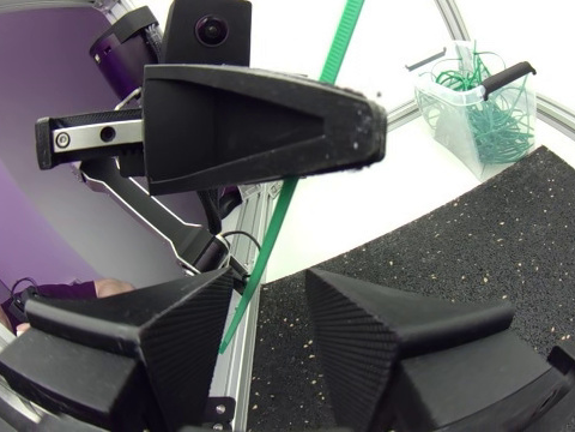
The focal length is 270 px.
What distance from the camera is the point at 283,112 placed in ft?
0.216

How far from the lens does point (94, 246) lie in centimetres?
115.7

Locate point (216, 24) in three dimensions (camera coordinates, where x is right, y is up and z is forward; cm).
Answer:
(-3.6, 9.8, 11.2)

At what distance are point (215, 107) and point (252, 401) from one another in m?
0.376

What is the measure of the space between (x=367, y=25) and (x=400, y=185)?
0.413 meters

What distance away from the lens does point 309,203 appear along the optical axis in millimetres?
638

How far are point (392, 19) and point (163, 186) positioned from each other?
0.721 m

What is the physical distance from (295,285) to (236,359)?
157 mm

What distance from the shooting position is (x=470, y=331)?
0.139 ft

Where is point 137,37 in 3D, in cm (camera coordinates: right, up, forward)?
(-10.0, 12.0, 13.4)

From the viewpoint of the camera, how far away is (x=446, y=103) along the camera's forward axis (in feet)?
1.144

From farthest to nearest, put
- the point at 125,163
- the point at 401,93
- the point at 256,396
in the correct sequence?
the point at 401,93 > the point at 256,396 > the point at 125,163

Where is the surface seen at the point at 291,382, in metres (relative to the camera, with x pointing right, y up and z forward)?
(0.008, -0.220, 0.314)

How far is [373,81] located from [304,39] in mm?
207

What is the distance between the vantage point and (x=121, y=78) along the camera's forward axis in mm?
147

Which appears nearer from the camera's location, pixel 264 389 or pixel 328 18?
pixel 264 389

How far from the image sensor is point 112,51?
0.133 m

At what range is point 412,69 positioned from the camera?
47.9cm

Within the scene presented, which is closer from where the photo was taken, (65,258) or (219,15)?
(219,15)

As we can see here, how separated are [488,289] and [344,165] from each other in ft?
1.035

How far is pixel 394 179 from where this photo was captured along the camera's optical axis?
0.520 metres

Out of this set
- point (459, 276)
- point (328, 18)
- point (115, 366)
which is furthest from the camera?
point (328, 18)

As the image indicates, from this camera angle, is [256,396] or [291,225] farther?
[291,225]
